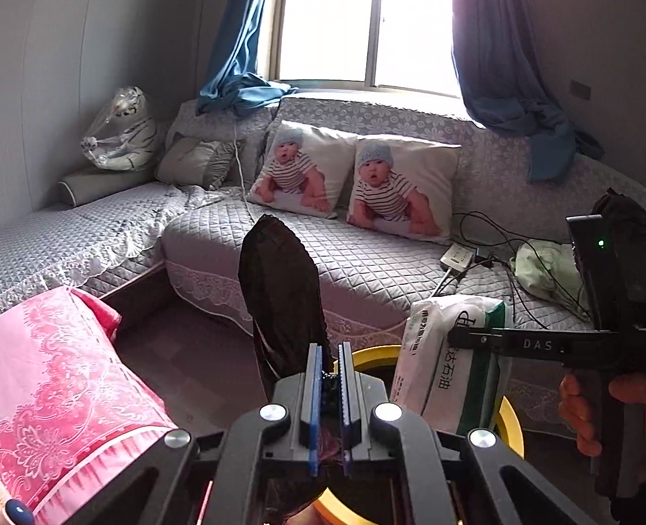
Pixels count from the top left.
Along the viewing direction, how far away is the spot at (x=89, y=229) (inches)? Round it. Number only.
37
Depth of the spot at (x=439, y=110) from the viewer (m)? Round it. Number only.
1.18
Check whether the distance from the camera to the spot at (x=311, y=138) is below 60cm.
No
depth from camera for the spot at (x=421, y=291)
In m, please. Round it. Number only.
0.72
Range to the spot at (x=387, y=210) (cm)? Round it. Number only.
105
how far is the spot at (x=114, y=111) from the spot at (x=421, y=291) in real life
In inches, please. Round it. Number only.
66
